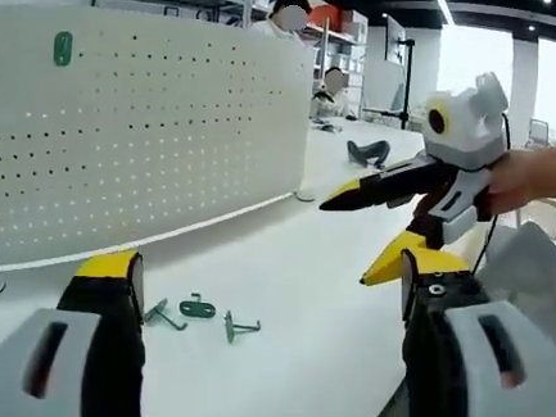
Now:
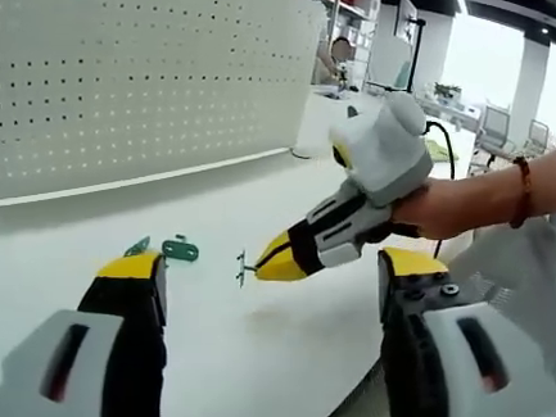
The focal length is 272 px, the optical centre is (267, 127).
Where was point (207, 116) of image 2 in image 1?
[210, 172]
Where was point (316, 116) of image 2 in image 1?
[316, 154]
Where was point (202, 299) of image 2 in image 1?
[224, 353]
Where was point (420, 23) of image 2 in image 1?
[409, 44]
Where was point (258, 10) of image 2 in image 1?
[250, 62]
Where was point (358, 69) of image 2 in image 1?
[353, 96]
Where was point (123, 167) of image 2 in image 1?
[133, 229]
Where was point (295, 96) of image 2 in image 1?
[295, 141]
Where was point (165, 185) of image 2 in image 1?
[175, 243]
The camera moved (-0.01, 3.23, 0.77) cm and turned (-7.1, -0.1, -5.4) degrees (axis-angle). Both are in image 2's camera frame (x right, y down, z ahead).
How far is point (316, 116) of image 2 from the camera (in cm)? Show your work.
Match in image 1: (316, 154)
Lens distortion: small
Corrected for the turn = (316, 154) rotated by (7.1, 0.1, 5.4) degrees = (315, 125)
Parallax in y = 125 − 116 = 9 px, too small to triangulate
Depth by eye ≈ 107.7 cm
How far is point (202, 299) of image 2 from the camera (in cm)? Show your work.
Match in image 1: (224, 353)
Lens distortion: too large to triangulate
Depth by eye ≈ 23.8 cm
